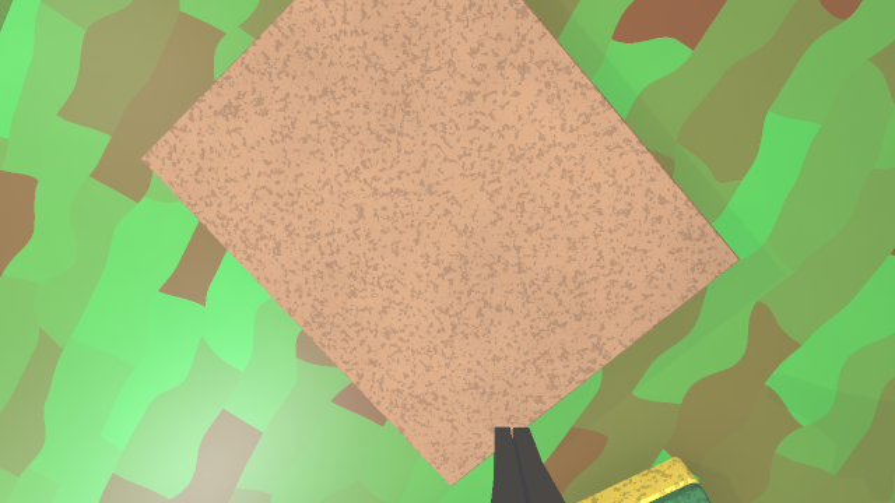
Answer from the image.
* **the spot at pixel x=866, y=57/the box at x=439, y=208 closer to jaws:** the box at x=439, y=208
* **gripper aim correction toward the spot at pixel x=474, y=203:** 3 mm to the left, then 35 mm up
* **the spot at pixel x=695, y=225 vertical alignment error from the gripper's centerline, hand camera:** 27 mm up
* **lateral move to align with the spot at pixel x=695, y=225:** 76 mm to the right
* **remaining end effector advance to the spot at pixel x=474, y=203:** 96 mm
